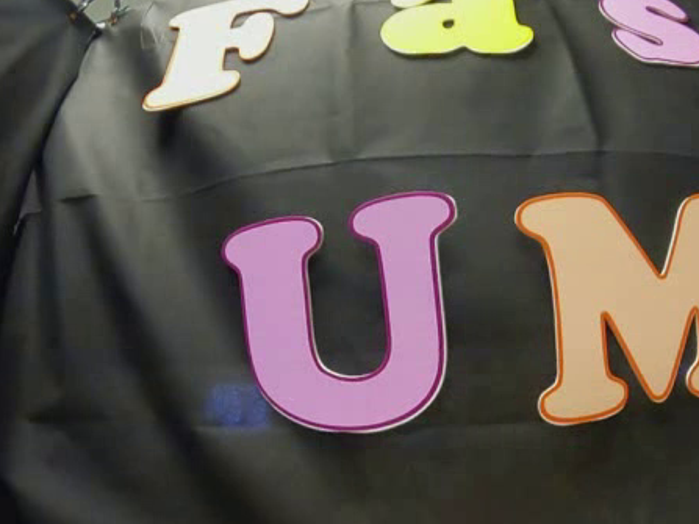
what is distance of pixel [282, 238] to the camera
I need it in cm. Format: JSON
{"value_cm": 63.4}
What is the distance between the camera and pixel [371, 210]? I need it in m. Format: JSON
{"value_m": 0.612}
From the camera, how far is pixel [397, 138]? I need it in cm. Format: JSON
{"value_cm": 63.8}
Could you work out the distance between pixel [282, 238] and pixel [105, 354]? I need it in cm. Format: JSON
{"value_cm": 32.0}
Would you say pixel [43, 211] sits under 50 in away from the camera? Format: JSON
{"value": true}
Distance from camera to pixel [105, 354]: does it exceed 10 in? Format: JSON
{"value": true}
